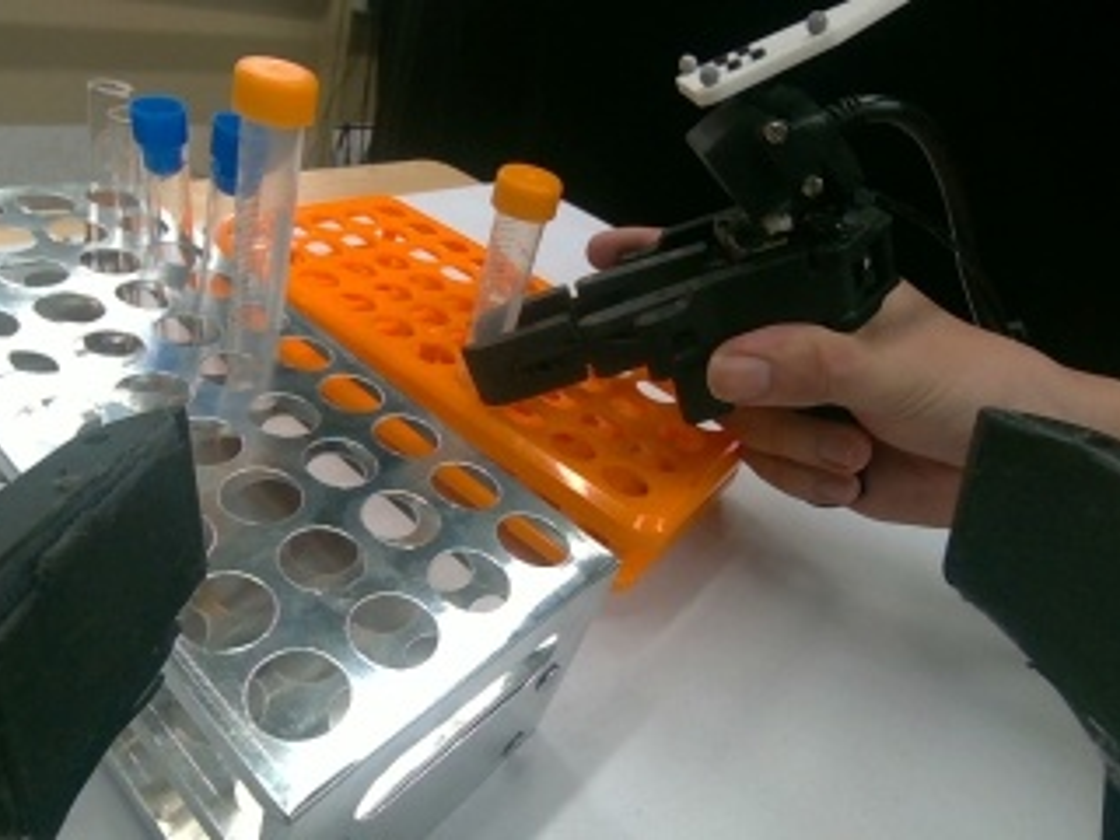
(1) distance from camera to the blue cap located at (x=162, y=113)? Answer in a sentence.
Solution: The blue cap located at (x=162, y=113) is at a depth of 22.3 cm.
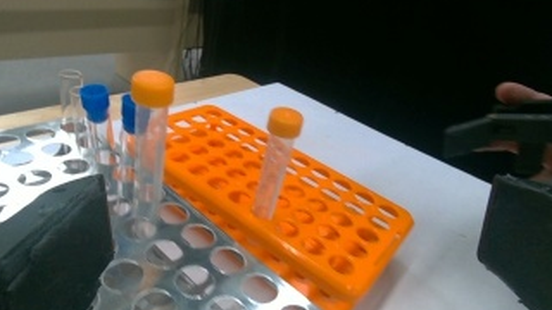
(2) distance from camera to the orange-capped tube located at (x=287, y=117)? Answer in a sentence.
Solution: The orange-capped tube located at (x=287, y=117) is at a depth of 22.4 cm.
